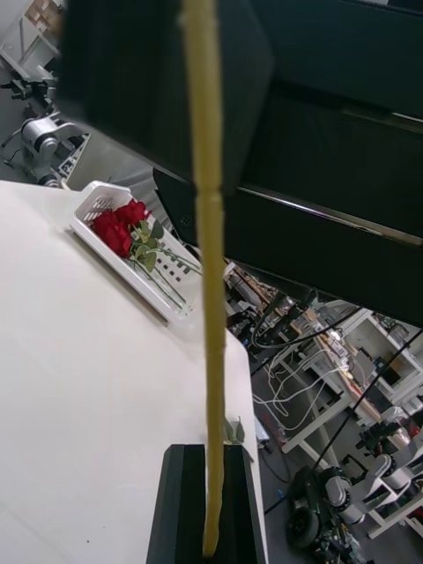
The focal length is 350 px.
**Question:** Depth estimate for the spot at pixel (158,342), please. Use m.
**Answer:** That's 0.676 m.

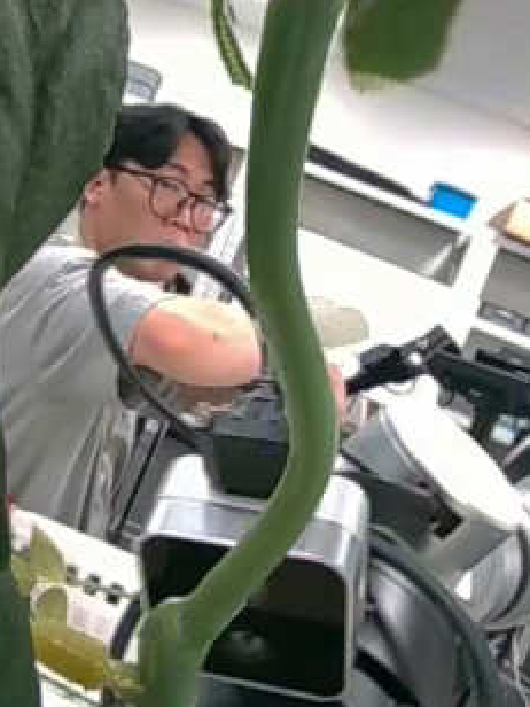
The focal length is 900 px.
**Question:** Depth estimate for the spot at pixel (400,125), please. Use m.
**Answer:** That's 6.066 m.

